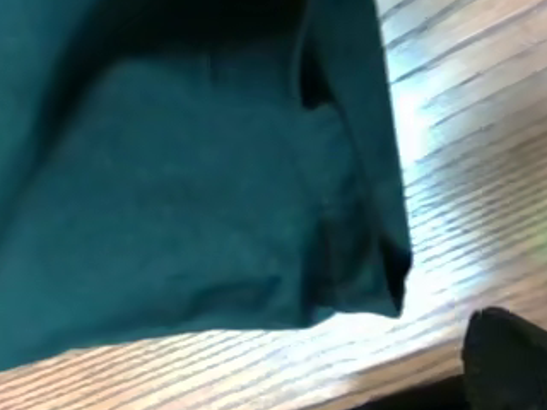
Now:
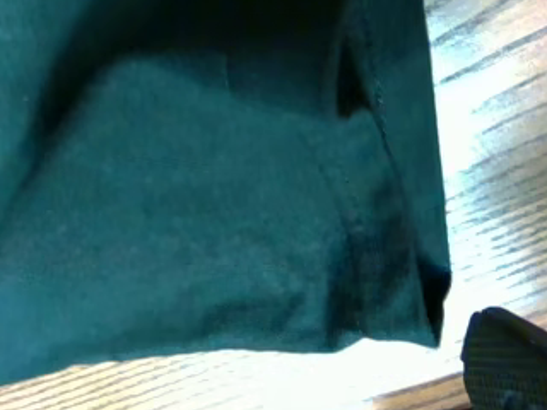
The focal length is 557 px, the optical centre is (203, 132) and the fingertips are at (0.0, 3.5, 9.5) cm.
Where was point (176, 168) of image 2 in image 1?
[166, 160]
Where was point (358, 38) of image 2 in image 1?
[320, 41]
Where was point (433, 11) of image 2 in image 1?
[386, 18]
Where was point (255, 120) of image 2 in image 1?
[234, 115]
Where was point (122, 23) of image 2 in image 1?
[117, 29]
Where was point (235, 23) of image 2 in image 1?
[214, 30]
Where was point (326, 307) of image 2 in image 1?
[301, 285]
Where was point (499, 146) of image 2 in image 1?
[449, 137]
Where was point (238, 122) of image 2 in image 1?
[220, 117]
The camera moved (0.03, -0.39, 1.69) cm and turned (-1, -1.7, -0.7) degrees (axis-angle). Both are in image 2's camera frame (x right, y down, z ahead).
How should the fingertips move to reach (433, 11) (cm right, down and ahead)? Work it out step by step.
In image 1: (386, 18)
Lens distortion: small
Without the rotation = (386, 18) rotated by (1, 1.7, 0.7) degrees = (407, 9)
Parallax in x = 407 - 433 = -26 px
Pixels from centre = 407 - 203 = 204 px
Depth = (focal length · move right - pixels from centre · move ahead) / parallax = (557 · 0.03 - 204 · 1.69) / (-26) = (16.71 - 344.76) / (-26) = -328.05 / (-26) = 12.6 cm
Right of the camera = (x - centre x) · depth / focal length = (433 - 203) · 12.6 / 557 = 5.2 cm
Down from the camera = (y - centre y) · depth / focal length = (11 - 132) · 12.6 / 557 = -2.7 cm
Offset = (right, down, depth) - fingertips = (5.2, -2.7, 12.6) - (0.0, 3.5, 9.5) = (5.2, -6.2, 3.1) cm
Between the fingers? no
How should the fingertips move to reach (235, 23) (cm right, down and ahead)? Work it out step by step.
In image 1: (214, 30)
Lens distortion: small
Without the rotation = (214, 30) rotated by (1, 1.7, 0.7) degrees = (232, 20)
Parallax in x = 232 - 235 = -3 px, too small to triangulate
Estimated depth ≈ 12.7 cm
Right of the camera = (x - centre x) · depth / focal length = (235 - 203) · 12.7 / 557 = 0.7 cm
Down from the camera = (y - centre y) · depth / focal length = (23 - 132) · 12.7 / 557 = -2.5 cm
Offset = (right, down, depth) - fingertips = (0.7, -2.5, 12.7) - (0.0, 3.5, 9.5) = (0.7, -6.0, 3.2) cm
Between the fingers? no
